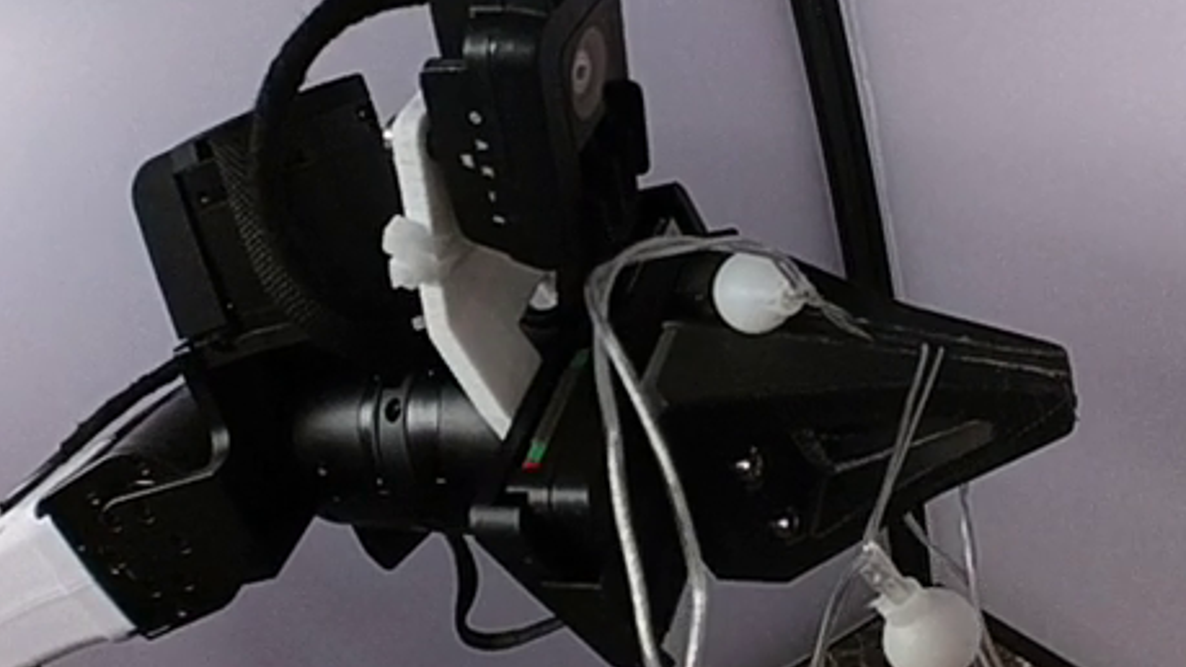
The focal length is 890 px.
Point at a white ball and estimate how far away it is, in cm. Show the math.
Location: (753, 290)
Edges: (726, 259), (776, 325)
Size in the image = √((776 − 726)² + (325 − 259)²) = 83 px
Actual size ≈ 1.6 cm
Depth = focal length × actual size ÷ size in the image = 890 × 1.6 ÷ 83 = 17.2 cm
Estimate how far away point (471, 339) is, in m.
0.16
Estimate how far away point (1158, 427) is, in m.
0.55
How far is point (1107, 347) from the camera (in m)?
0.57
